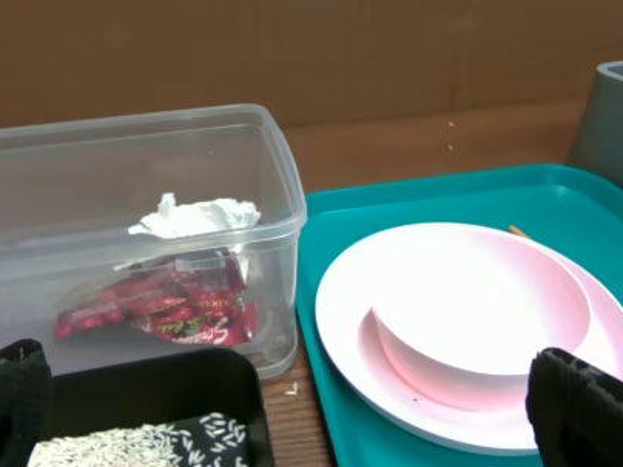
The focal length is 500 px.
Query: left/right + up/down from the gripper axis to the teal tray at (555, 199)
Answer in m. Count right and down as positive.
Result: (0.241, 0.136)
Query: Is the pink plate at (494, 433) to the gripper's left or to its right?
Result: right
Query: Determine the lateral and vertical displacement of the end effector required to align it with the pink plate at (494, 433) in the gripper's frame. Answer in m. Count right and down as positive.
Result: (0.101, 0.145)
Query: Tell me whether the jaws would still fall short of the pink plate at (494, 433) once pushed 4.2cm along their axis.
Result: yes
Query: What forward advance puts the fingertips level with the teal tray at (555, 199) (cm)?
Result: 33.6
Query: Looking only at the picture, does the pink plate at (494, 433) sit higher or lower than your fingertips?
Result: lower
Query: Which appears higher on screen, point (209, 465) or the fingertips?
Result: the fingertips
